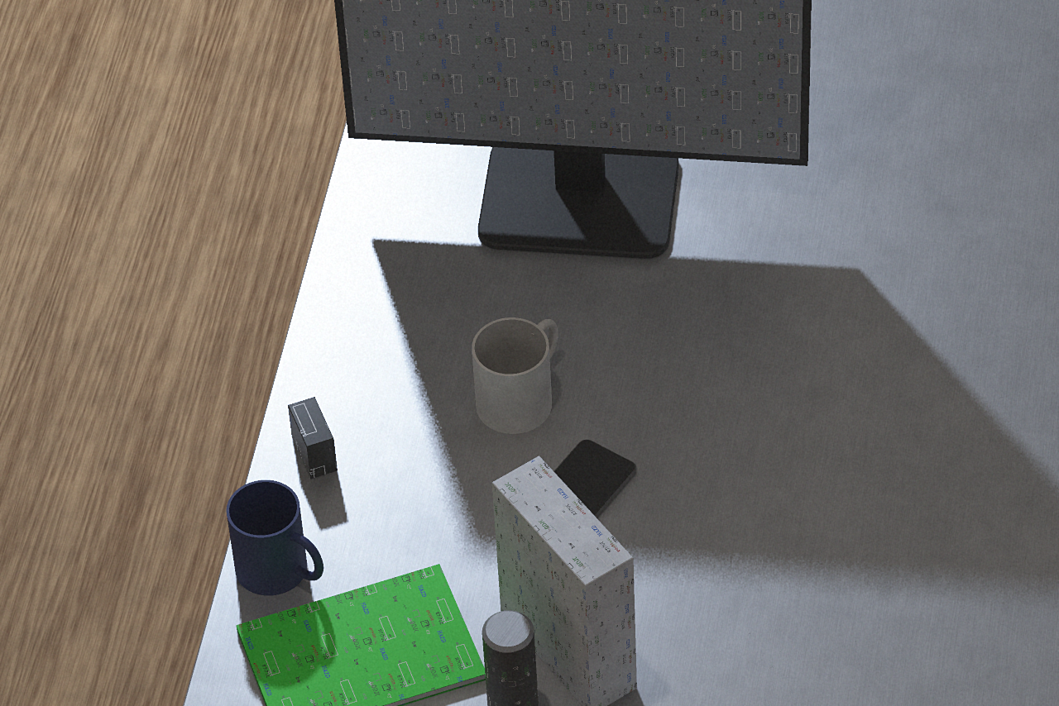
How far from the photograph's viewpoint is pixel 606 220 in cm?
471.9

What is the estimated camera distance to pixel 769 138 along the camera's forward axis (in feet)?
15.197

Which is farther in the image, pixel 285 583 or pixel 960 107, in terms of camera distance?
pixel 960 107

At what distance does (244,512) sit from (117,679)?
2.693 feet

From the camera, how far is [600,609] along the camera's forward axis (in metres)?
4.159

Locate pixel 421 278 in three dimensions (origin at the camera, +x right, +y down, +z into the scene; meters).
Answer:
(-0.123, -0.085, 4.685)

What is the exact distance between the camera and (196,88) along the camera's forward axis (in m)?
5.817

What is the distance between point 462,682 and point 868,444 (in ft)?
1.770

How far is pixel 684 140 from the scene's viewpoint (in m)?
4.650

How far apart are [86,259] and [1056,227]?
1.511 meters

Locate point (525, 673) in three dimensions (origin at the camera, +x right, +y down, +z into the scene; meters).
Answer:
(-0.004, 0.327, 4.215)

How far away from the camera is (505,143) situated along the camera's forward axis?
4.690 metres

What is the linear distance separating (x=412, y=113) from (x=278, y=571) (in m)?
0.600

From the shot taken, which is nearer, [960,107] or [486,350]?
[486,350]

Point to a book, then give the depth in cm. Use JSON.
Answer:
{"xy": [365, 646], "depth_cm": 433.8}

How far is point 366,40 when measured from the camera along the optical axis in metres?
4.588

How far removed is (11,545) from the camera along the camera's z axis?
17.380 ft
